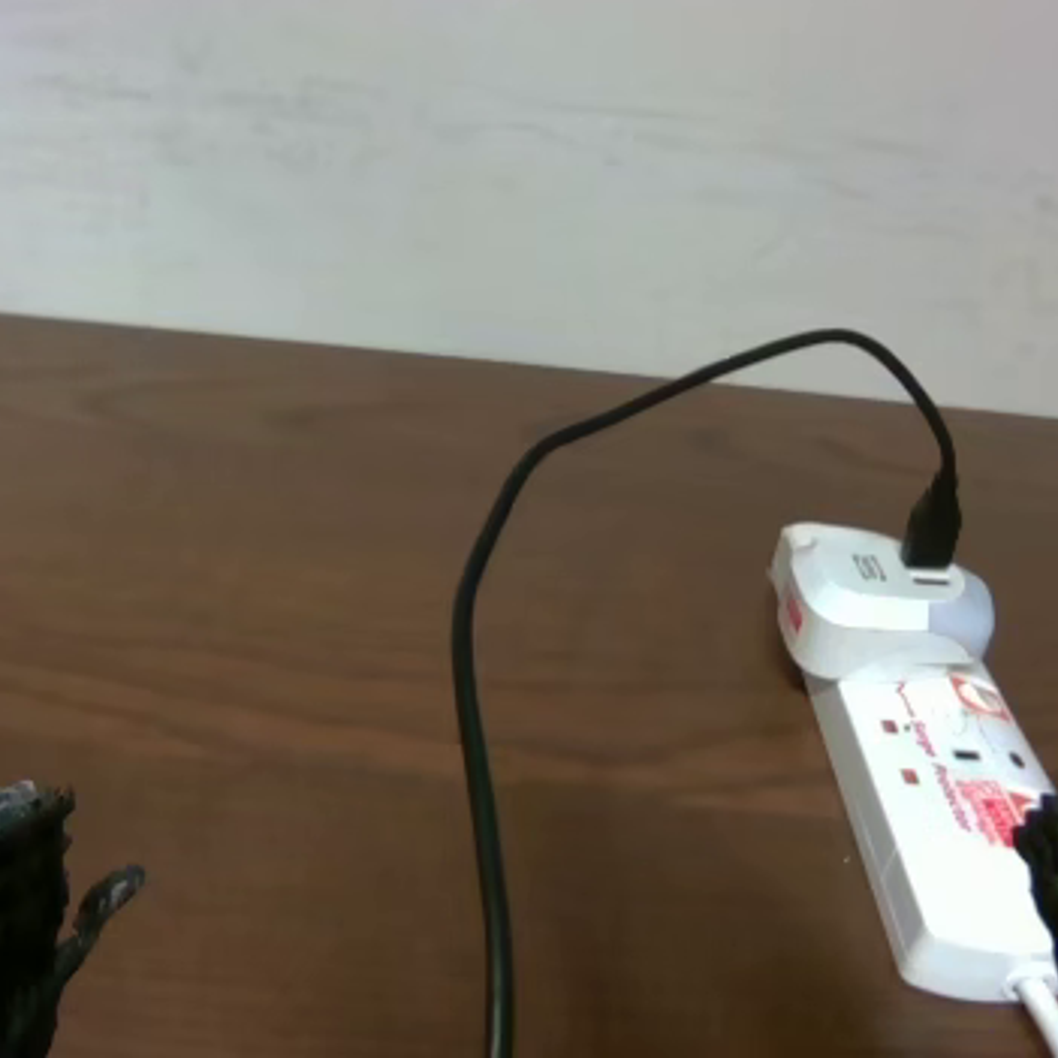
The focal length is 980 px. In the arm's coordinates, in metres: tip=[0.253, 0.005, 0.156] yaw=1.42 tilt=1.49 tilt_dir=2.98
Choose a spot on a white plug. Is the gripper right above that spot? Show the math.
White plug: pixel (881, 622)
Spot straight below the gripper: below the image
Gap right in the image ≈ 0.132 m
Gap up in the image ≈ 0.212 m
Image right, in the arm's axes = (cos(yaw), sin(yaw)) = (cos(1.42), sin(1.42)) = (0.150, 0.989)
Image up, in the arm's axes = (-sin(yaw), cos(yaw)) = (-0.989, 0.150)
Move = gap right × image right + gap up × image up = 0.132 × (0.150, 0.989) + 0.212 × (-0.989, 0.150) = (-0.190, 0.162) m
New position = tip + move = (0.253, 0.005) + (-0.190, 0.162) = (0.063, 0.167) m
Distance to move = √((-0.190)² + 0.162²) = 0.250 m
Lined up (within 0.02 m)? 0.250 ≥ 0.02, so no
